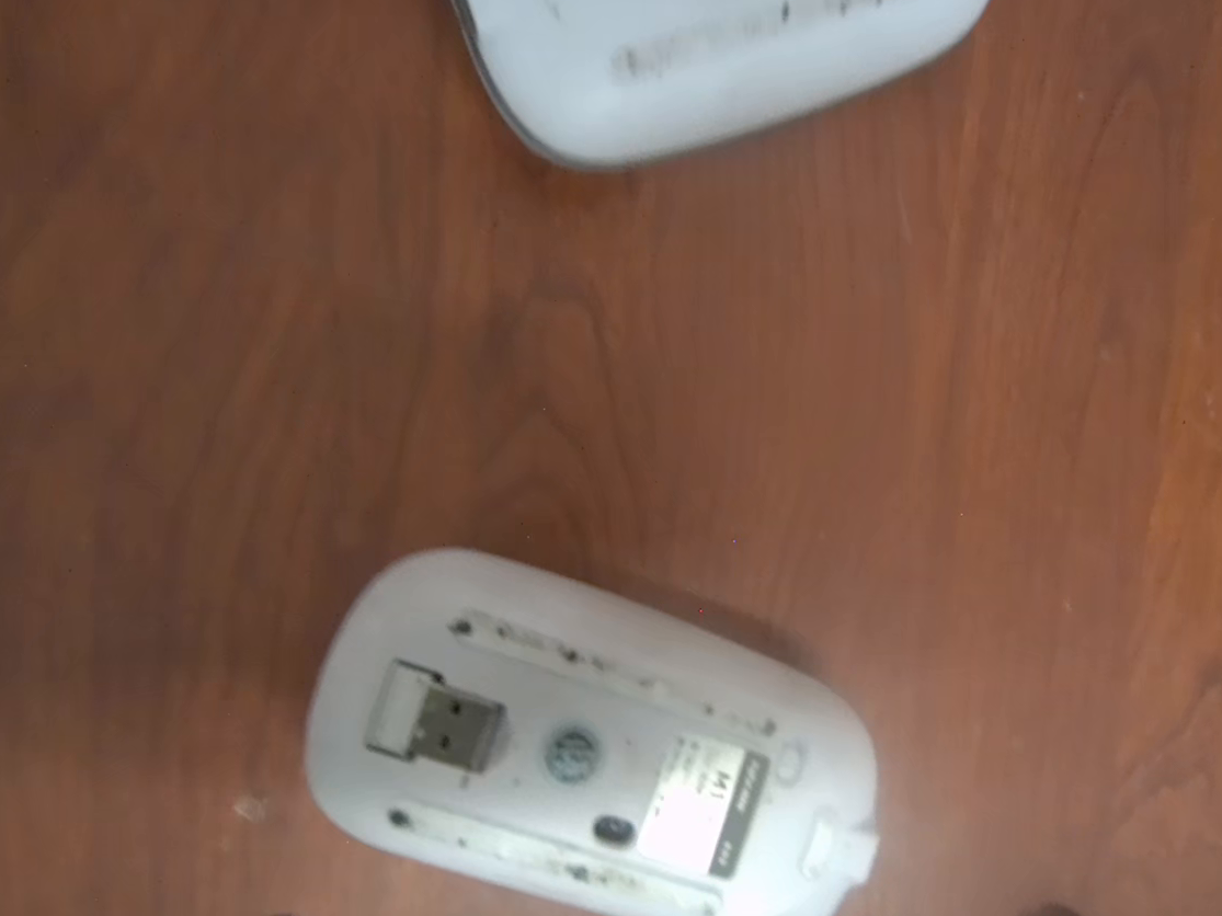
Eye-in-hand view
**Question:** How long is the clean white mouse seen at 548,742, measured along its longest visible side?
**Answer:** Somewhere around 4.3 in.

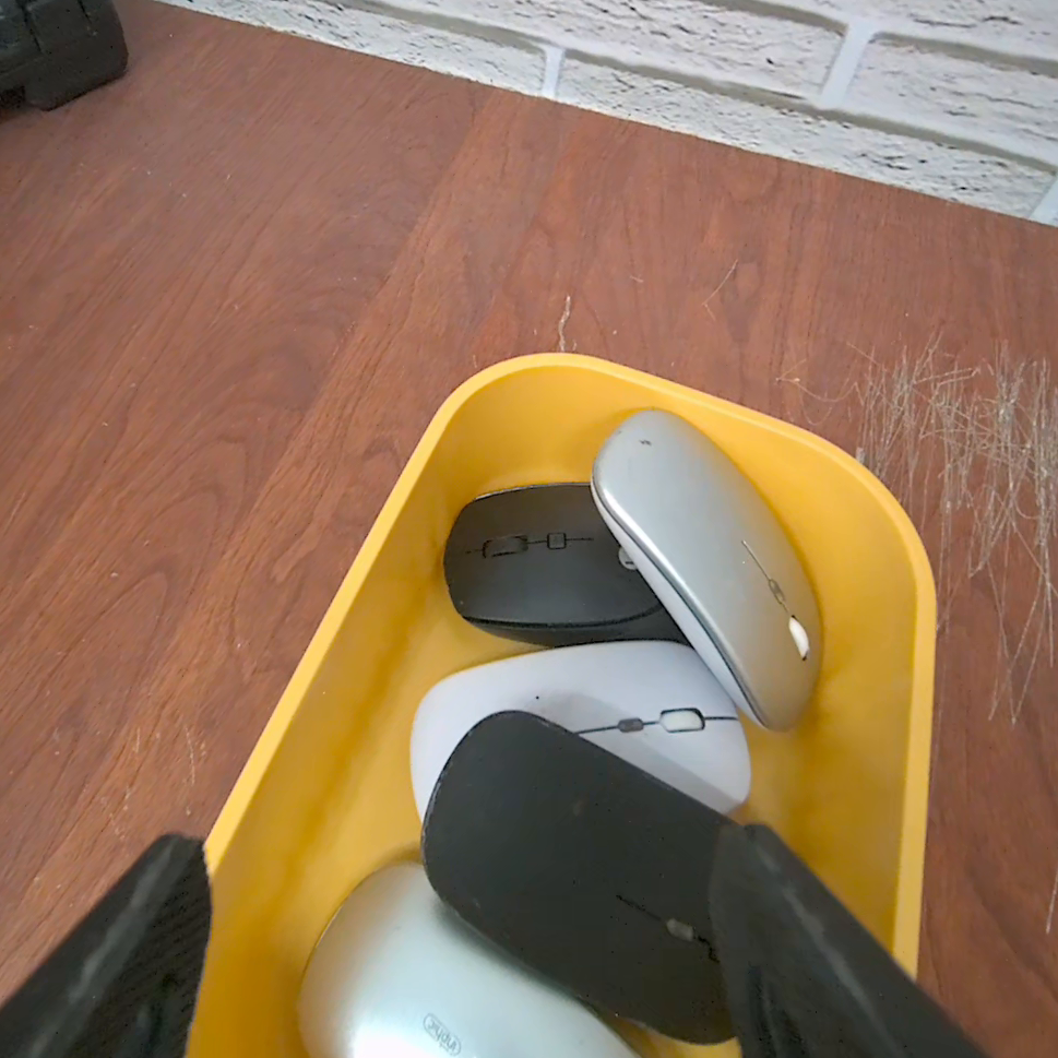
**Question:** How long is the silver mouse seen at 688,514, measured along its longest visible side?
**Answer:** Somewhere around 4.1 in.

